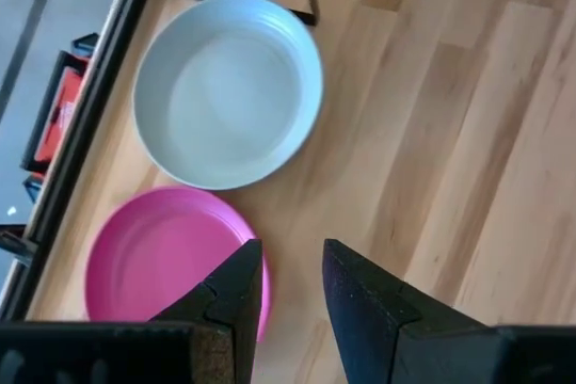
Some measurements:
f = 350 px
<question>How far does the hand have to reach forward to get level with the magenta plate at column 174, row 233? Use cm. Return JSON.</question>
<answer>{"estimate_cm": 22.6}</answer>
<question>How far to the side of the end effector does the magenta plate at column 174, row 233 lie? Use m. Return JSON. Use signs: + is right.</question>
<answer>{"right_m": -0.105}</answer>
